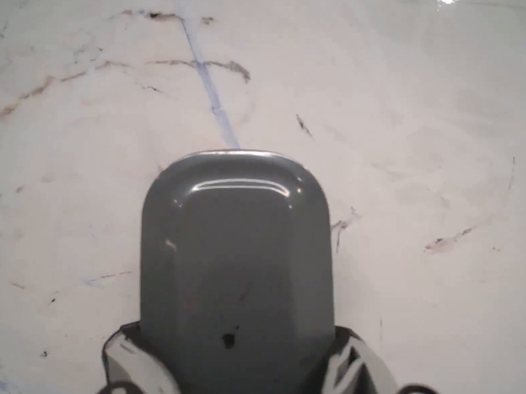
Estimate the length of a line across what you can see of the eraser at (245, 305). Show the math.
Physical size ≈ 5.8 cm
Edges: (140, 305), (332, 305)
Size in the image = 332 - 140 = 192 px
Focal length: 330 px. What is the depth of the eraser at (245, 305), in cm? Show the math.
Distance from the camera = focal length · physical size / size in the image = 330 · 5.8 / 192 = 10.0 cm
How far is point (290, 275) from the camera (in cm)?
9.6
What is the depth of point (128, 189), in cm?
12.7
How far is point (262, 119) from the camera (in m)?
0.126
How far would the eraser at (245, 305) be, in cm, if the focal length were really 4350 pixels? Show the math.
Distance from the camera = focal length · physical size / size in the image = 4350 · 5.8 / 192 = 131.4 cm
